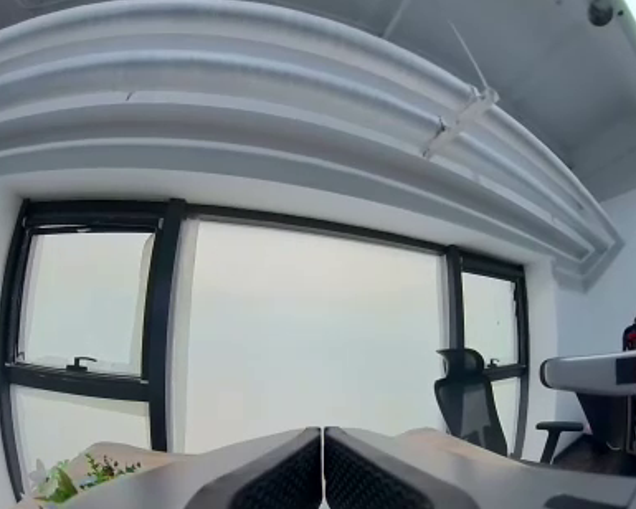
Comparing pixel (496, 179) and pixel (189, 99), the smaller distance from the camera belongs to pixel (189, 99).
The camera is separated from pixel (281, 367) by 1112 mm.
Measured from the camera, pixel (321, 199) is 1137 mm away.
